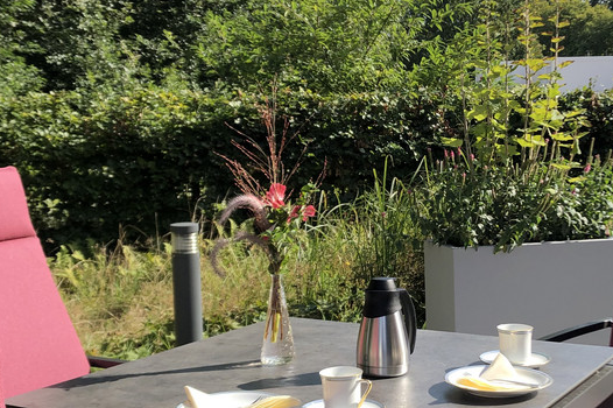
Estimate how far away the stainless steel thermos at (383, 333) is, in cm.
172.3
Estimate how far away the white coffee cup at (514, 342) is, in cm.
180.6
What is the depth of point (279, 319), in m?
1.869
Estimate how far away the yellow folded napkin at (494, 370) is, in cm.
164.9
